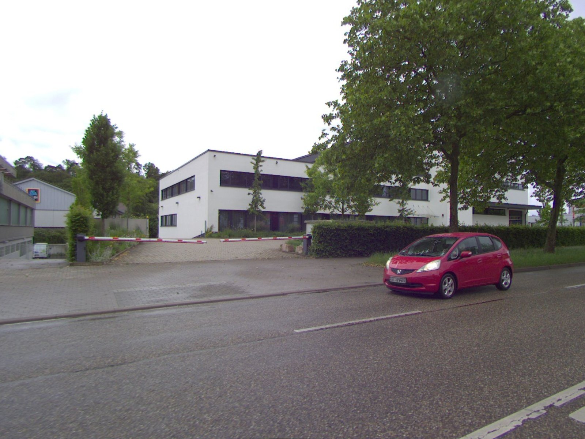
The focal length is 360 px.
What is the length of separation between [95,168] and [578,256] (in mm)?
24818

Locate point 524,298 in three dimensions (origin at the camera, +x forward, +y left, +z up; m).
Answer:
(7.94, -5.04, -1.65)

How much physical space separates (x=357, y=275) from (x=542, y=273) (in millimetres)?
6554

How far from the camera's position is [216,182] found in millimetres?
30977

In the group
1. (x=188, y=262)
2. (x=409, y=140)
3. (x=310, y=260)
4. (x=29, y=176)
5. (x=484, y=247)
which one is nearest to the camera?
(x=484, y=247)

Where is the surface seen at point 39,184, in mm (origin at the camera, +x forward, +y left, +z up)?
(63118, 45197, 5984)

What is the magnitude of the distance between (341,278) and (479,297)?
4164mm

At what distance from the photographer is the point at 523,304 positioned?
290 inches

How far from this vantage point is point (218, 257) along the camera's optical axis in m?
15.5

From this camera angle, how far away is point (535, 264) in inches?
642

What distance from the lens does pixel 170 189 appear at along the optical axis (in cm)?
4270

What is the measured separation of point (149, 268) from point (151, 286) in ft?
10.3

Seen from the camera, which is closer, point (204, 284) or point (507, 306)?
point (507, 306)

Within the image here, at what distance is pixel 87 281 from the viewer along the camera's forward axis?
9685mm

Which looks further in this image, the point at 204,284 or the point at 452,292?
the point at 204,284

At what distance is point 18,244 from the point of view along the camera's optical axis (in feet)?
121

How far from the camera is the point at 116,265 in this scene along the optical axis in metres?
12.7

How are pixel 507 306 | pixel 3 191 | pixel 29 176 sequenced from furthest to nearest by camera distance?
pixel 29 176
pixel 3 191
pixel 507 306

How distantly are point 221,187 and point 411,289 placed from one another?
24.1 m

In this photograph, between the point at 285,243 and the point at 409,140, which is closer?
the point at 409,140

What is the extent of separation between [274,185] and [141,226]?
1239cm

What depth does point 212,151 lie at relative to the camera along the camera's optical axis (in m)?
30.9

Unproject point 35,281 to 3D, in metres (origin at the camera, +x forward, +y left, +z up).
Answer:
(9.52, 6.93, -1.60)
